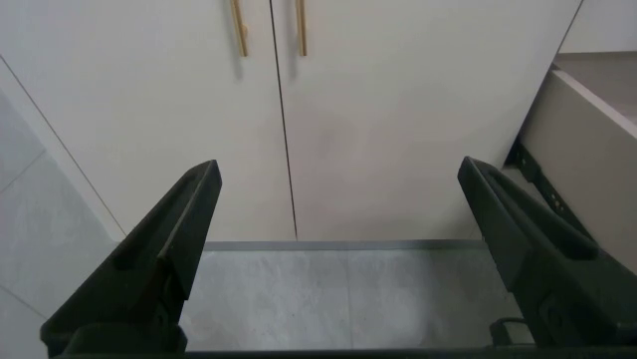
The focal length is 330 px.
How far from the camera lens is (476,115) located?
0.527 meters

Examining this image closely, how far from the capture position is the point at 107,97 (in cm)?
48.8

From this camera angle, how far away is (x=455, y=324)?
27.36 inches

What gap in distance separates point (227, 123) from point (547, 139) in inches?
20.24

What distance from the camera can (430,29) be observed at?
1.415 feet

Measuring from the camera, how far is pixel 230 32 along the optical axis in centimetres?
42.8

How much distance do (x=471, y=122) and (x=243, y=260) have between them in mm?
603

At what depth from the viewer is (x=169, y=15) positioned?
16.20 inches

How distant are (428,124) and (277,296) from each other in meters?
0.504

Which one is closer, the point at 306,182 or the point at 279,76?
the point at 279,76

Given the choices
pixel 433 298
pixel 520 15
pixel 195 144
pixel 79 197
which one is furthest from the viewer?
pixel 433 298

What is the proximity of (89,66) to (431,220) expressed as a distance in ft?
2.214

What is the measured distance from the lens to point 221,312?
72.5 centimetres

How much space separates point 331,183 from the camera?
0.626 m

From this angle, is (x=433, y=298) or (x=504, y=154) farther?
(x=433, y=298)

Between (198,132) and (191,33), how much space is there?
0.160 m

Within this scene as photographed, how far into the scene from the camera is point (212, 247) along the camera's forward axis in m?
0.831

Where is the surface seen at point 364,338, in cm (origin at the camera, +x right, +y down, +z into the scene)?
(10.1, 33.2, 68.1)

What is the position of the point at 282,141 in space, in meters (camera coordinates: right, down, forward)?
(-0.059, -0.068, 0.552)

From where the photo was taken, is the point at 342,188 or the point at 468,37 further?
the point at 342,188

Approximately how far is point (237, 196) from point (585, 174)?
56.5cm

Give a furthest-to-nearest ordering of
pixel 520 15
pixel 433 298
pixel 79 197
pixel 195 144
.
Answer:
1. pixel 433 298
2. pixel 79 197
3. pixel 195 144
4. pixel 520 15

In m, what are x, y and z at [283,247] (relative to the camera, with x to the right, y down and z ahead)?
(-0.087, 0.171, 0.836)
